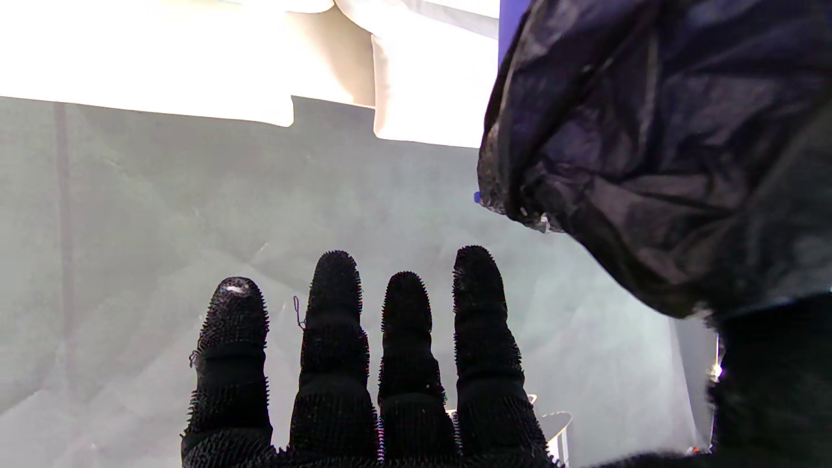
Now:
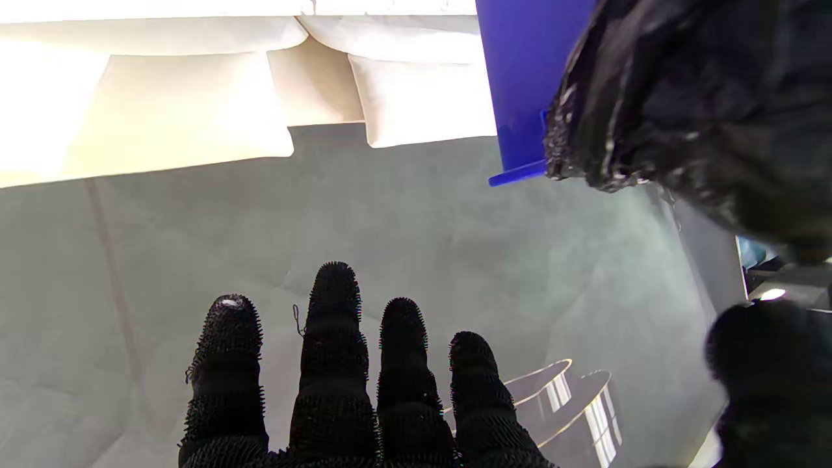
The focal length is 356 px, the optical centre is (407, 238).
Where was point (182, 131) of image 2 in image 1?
[176, 75]
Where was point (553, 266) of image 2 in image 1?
[537, 297]
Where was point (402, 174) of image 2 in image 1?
[403, 172]
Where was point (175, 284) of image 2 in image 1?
[132, 238]
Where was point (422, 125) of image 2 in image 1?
[434, 126]
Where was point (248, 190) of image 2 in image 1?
[235, 154]
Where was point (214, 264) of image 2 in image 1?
[180, 225]
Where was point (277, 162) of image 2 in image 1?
[271, 130]
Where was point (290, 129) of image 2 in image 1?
[293, 98]
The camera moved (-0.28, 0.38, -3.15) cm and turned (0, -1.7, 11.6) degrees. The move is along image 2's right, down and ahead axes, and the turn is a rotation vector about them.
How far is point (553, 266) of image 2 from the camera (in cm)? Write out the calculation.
Same point in image 1: (537, 297)
Lens distortion: small
Corrected for the turn = (537, 297) rotated by (0, 1.7, -11.6) degrees = (558, 269)
Disparity in x = 558 - 553 = 5 px, too small to triangulate
Depth: about 69.6 cm
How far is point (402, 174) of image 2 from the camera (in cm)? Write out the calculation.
Same point in image 1: (403, 172)
Lens distortion: small
Corrected for the turn = (403, 172) rotated by (0, 1.7, -11.6) degrees = (400, 173)
Disparity in x = 400 - 402 = -2 px, too small to triangulate
Depth: about 58.4 cm
